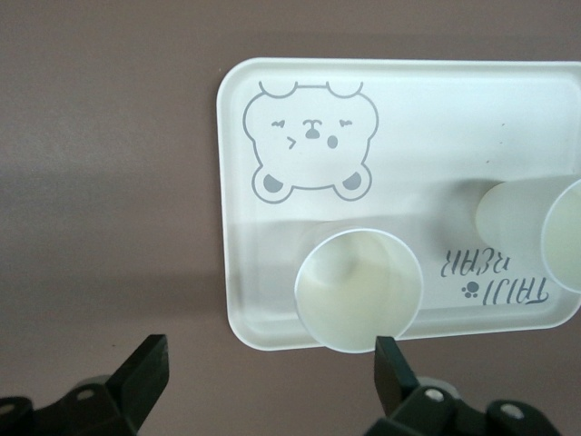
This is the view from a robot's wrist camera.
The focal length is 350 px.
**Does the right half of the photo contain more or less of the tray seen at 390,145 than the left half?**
More

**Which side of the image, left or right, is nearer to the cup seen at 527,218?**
Right

